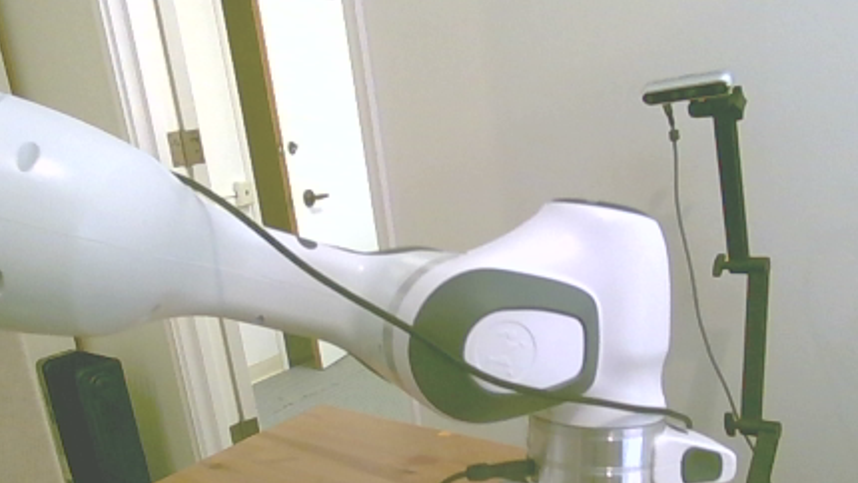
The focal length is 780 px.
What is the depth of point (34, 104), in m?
0.352
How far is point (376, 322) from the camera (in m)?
0.473
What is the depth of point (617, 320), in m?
0.441
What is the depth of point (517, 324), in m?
0.408
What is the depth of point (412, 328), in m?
0.412
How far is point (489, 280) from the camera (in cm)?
41.0
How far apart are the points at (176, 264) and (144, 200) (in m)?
0.049
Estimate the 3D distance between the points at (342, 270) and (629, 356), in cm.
18.9
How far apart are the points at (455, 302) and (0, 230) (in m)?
0.210
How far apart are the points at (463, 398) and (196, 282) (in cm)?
16.6
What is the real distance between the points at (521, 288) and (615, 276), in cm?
6.3
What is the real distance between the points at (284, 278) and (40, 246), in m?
0.172
